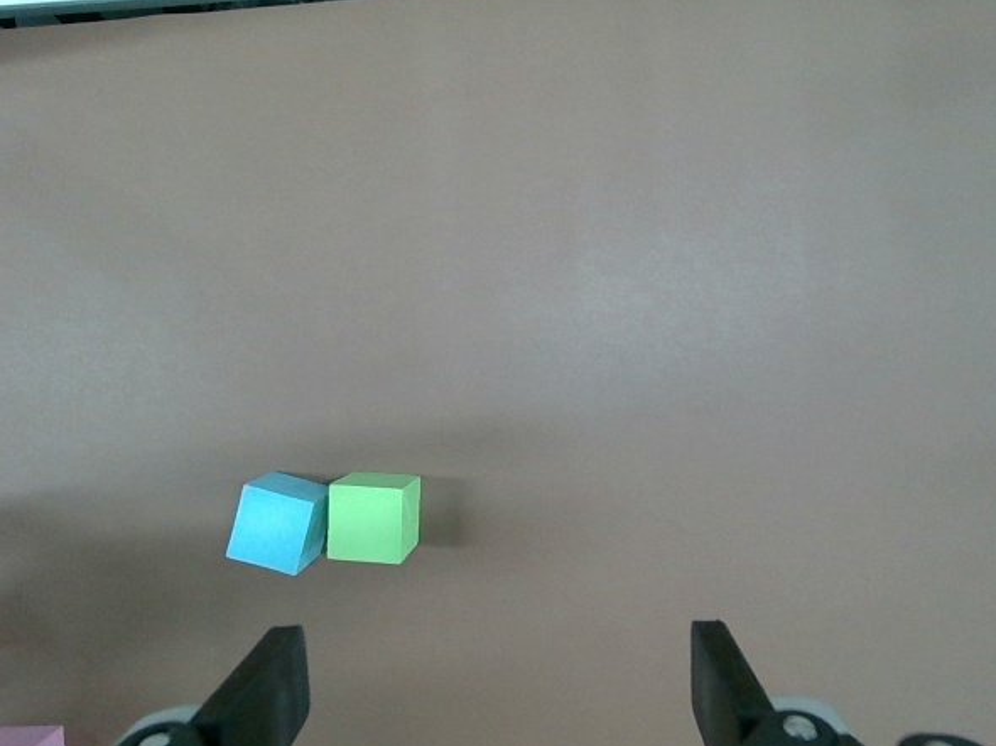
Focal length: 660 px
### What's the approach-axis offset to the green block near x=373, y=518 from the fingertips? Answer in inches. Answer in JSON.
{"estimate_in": 13.5}

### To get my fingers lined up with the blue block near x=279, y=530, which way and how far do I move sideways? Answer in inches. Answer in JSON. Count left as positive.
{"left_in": 7.7}

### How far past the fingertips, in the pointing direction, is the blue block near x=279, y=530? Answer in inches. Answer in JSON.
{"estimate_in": 13.6}

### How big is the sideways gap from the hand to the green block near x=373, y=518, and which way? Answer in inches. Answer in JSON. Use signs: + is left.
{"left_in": 4.7}

